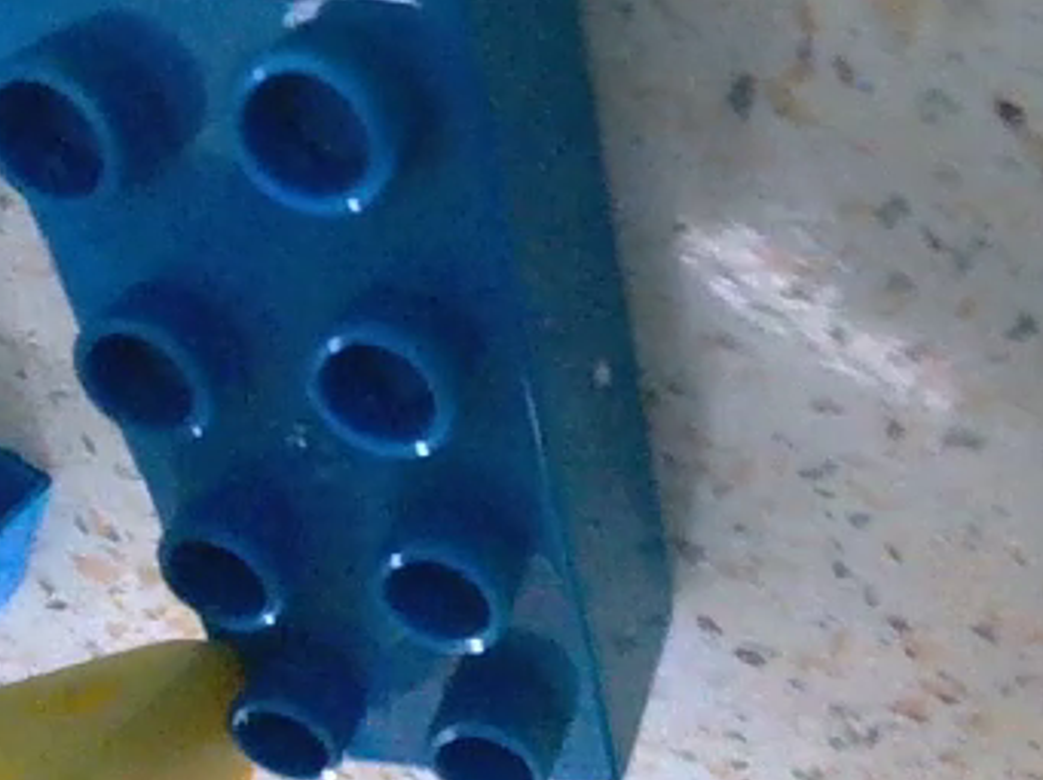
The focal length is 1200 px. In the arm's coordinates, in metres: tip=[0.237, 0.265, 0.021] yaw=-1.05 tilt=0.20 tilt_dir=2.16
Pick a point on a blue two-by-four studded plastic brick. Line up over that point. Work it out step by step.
Blue two-by-four studded plastic brick: pixel (325, 328)
Where the gripper would land: (684, 689)
Error right in the image ~ -0.020 m
Error up in the image ~ 0.036 m
Image right, in the arm's axes = (cos(yaw), sin(yaw)) = (cos(-1.05), sin(-1.05)) = (0.498, -0.867)
Image up, in the arm's axes = (-sin(yaw), cos(yaw)) = (0.867, 0.498)
Move = error right * image right + error up * image up = -0.020 * (0.498, -0.867) + 0.036 * (0.867, 0.498) = (0.021, 0.035) m
New position = tip + move = (0.237, 0.265) + (0.021, 0.035) = (0.258, 0.300) m
Length of the move = sqrt(0.021**2 + 0.035**2) = 0.041 m
Lined up already (within 0.02 m)? 0.041 >= 0.02, so no
